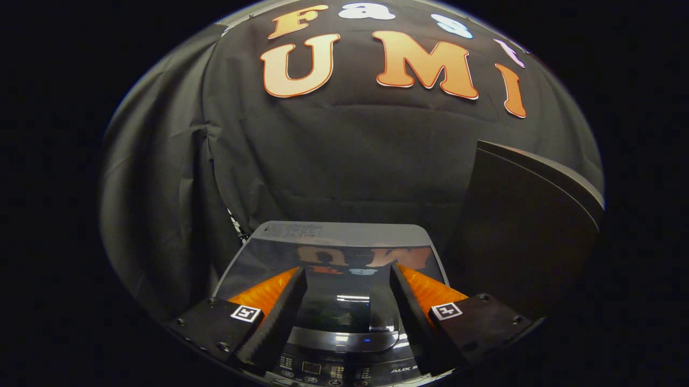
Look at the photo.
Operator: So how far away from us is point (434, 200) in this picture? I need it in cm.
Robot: About 60.0 cm.
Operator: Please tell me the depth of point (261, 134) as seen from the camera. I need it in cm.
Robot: 56.8 cm or so.
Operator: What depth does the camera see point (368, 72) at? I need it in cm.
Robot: 41.7 cm or so.
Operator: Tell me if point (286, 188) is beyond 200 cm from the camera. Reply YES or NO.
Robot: NO.
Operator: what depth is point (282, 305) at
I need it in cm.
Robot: 7.9 cm.
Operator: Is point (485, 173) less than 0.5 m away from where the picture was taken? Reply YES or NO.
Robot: YES.
